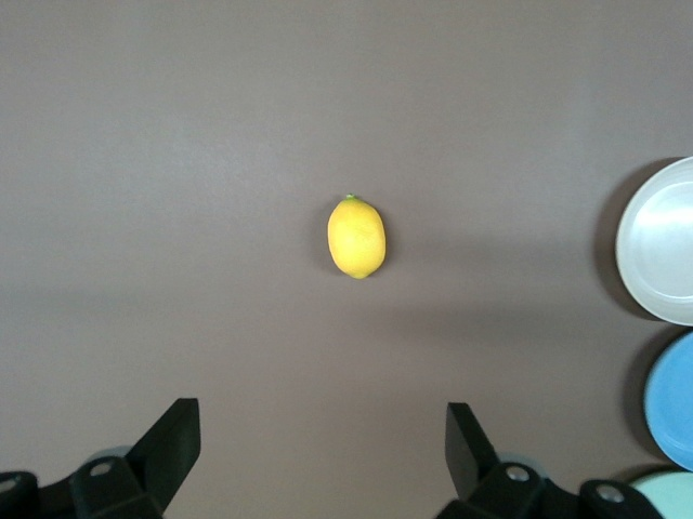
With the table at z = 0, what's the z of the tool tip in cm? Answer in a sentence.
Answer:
The drop is 34.0 centimeters.
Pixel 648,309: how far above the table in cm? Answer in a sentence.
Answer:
Its height is 2.0 centimeters.
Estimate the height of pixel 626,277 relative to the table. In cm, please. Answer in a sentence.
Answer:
It's 1.7 centimeters up.
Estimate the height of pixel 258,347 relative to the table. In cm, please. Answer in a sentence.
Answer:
Its height is 0.0 centimeters.
